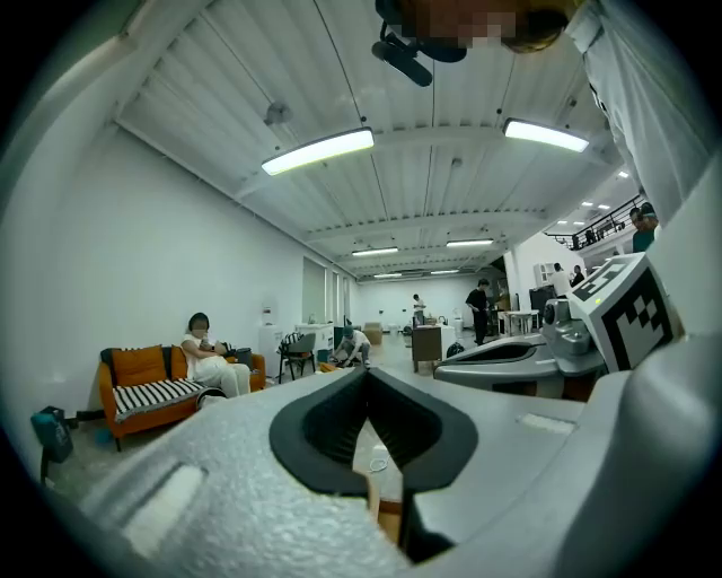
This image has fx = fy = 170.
- I need to know: is pixel (402, 251) nearer the camera than pixel (331, 362) is?
- Nope.
- Answer this for the image: pixel (451, 262) closer to the camera than pixel (213, 215)?
- Nope.
- Estimate how far from the lens pixel (388, 196) is. Report lengths in meters. Round it.
- 2.6m.
- From where the camera is, is pixel (301, 323) the more distant one compared to pixel (291, 154)?
- Yep.
- Measure how far pixel (451, 262) and pixel (402, 251) are from each other. Report lengths in meters. Round it.
- 1.7m.
